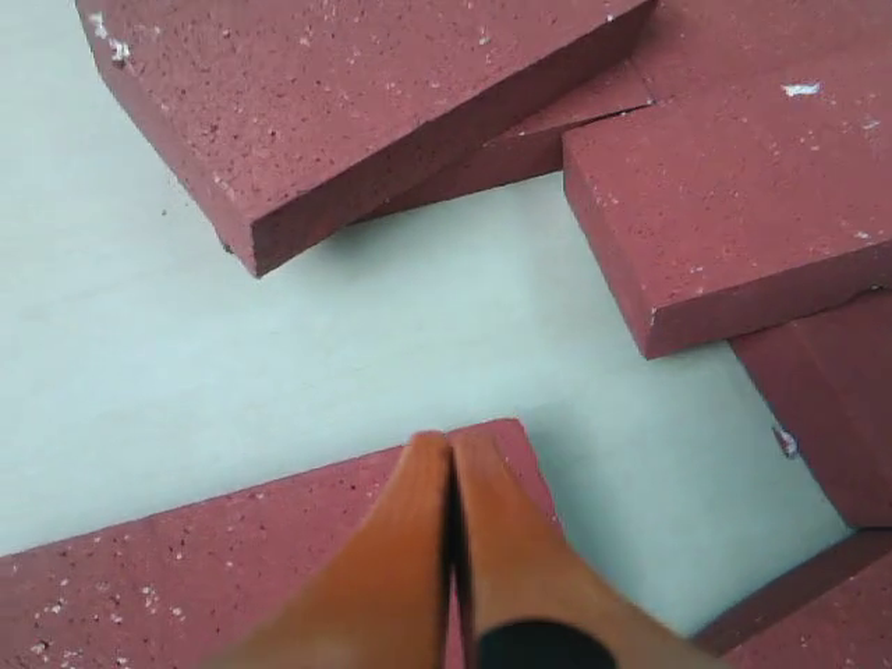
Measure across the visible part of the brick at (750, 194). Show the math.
True size ≈ 12.3 cm
Endpoints: (720, 89), (787, 319)
Size in pixels = √((787 - 720)² + (319 - 89)²) = 240 px
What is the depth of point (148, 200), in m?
0.339
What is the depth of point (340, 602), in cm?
6.9
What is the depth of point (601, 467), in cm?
33.7
